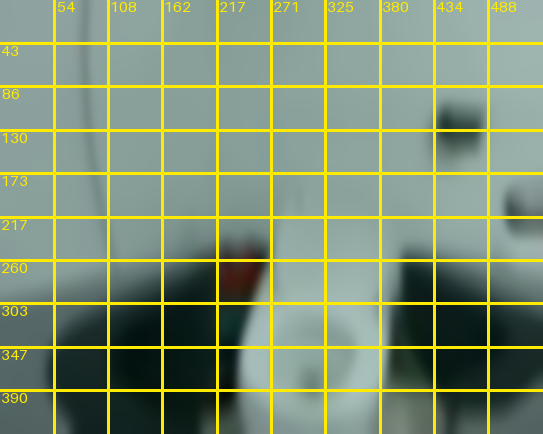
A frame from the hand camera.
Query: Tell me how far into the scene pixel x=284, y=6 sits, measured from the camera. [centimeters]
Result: Around 106.0 cm.
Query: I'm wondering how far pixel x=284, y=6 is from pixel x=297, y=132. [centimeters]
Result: Around 60.8 cm.
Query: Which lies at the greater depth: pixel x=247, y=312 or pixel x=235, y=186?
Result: Pixel x=235, y=186.
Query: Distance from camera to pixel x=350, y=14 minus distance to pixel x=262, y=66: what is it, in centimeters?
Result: Around -19.9 cm.
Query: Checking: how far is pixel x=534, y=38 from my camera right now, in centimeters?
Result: Around 74.8 cm.
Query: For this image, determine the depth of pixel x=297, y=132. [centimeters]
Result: Around 122.6 cm.
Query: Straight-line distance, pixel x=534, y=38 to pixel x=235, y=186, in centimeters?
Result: Around 158.3 cm.
